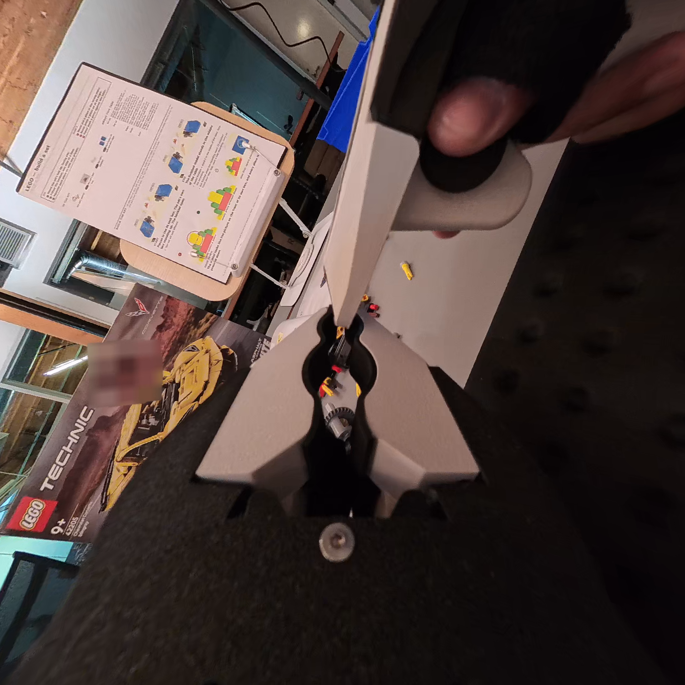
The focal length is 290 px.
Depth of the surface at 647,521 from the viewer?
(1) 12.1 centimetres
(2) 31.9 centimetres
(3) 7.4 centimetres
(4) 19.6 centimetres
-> 3
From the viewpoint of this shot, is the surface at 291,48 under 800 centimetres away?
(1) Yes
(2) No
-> 1
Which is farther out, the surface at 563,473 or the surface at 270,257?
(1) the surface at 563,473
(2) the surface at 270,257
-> 2
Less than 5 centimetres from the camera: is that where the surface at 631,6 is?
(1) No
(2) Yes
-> 1
